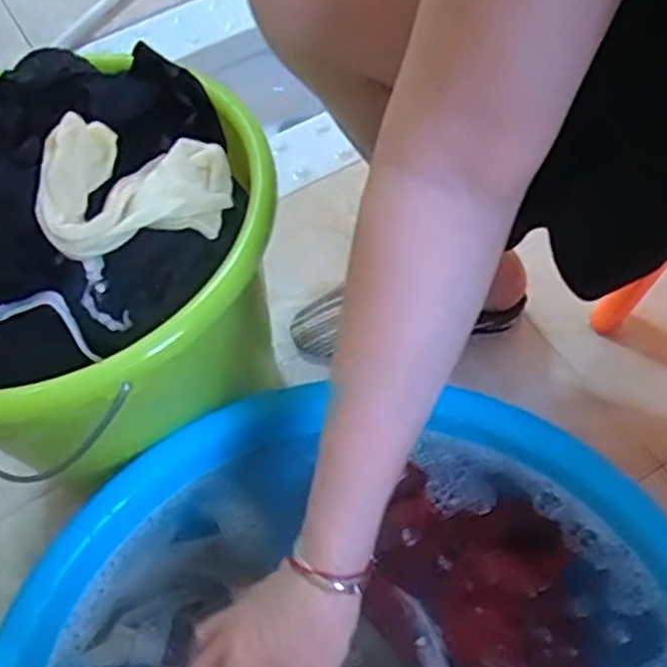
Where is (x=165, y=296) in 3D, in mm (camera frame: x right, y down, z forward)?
(-109, -24, 486)

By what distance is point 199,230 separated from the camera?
48.7 cm

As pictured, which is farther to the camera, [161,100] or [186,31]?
[186,31]

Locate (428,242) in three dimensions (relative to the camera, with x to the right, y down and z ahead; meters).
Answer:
(0.045, -0.043, 0.350)

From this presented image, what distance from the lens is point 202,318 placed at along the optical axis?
1.524 ft

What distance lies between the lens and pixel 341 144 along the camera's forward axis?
0.973 metres

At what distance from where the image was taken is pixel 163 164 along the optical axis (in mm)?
481

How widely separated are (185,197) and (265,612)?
255 millimetres

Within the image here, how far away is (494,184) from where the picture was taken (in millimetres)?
340

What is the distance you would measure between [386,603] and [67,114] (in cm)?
38.1

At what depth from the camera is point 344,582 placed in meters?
0.401

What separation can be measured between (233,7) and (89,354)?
81.4cm

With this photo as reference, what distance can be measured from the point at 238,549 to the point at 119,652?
0.353 feet

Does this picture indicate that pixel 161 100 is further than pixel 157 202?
Yes

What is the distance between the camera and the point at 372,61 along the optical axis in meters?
0.454

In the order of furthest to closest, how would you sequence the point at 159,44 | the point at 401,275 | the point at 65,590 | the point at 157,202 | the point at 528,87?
1. the point at 159,44
2. the point at 65,590
3. the point at 157,202
4. the point at 401,275
5. the point at 528,87

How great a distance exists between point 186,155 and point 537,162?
246 mm

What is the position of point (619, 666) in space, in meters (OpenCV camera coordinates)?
(0.188, 0.219, 0.473)

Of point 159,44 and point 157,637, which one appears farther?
point 159,44

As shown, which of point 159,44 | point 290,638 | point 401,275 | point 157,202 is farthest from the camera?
point 159,44

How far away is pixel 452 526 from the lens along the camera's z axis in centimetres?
53.2

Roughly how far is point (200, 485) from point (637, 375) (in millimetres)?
459

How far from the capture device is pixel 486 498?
21.26 inches
